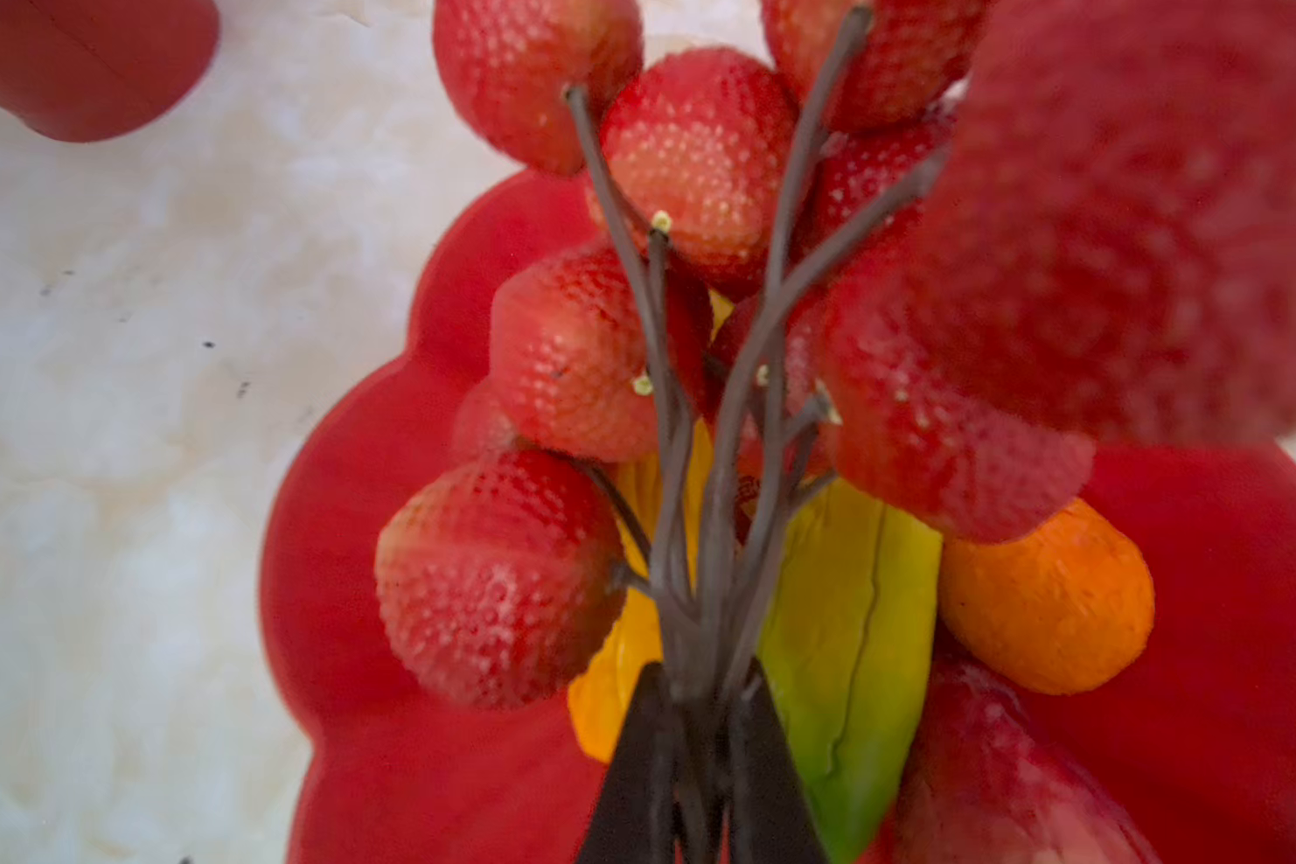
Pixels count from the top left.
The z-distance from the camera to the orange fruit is 13.7 centimeters.
